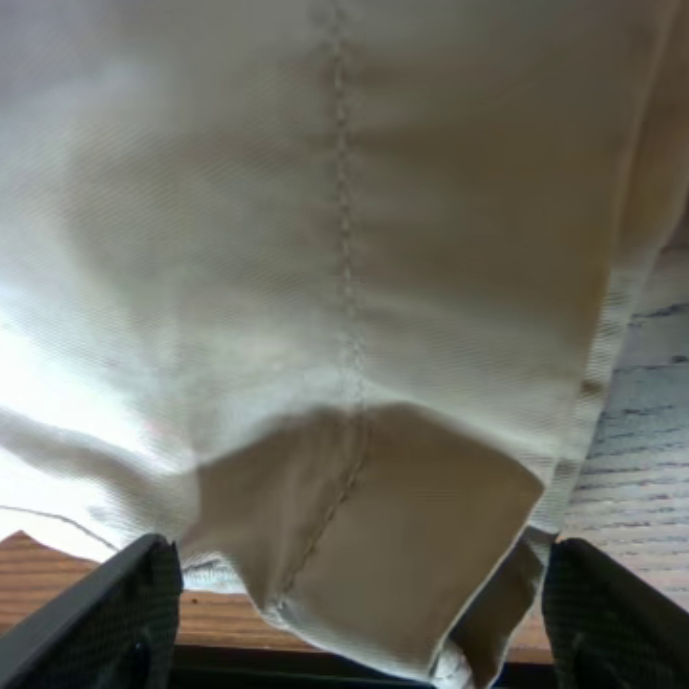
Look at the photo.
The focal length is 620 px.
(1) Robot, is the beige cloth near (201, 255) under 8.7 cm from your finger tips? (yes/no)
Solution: Yes.
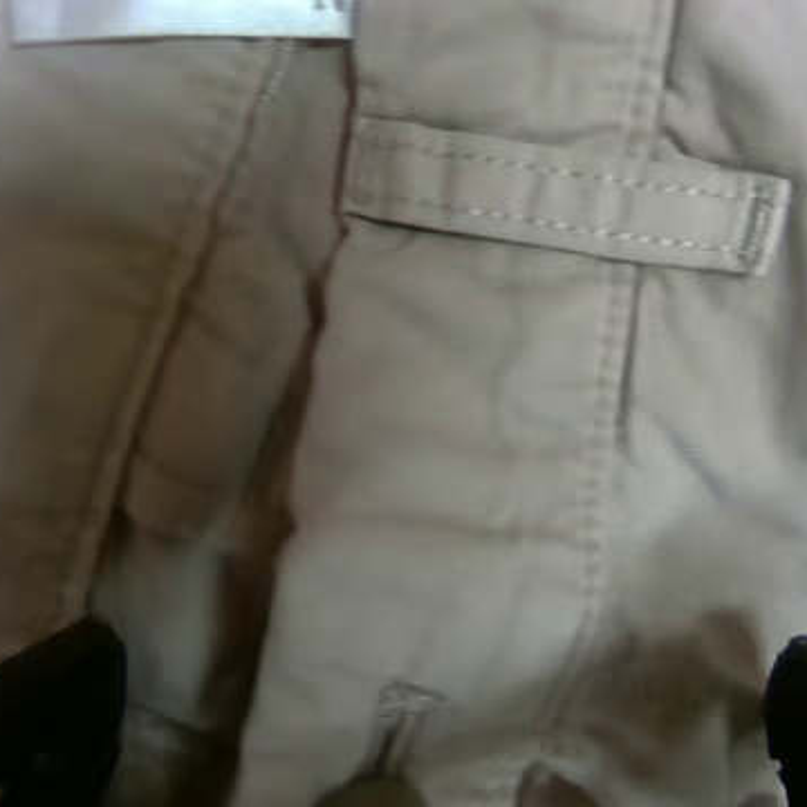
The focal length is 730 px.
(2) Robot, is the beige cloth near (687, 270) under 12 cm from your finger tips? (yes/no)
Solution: Yes.
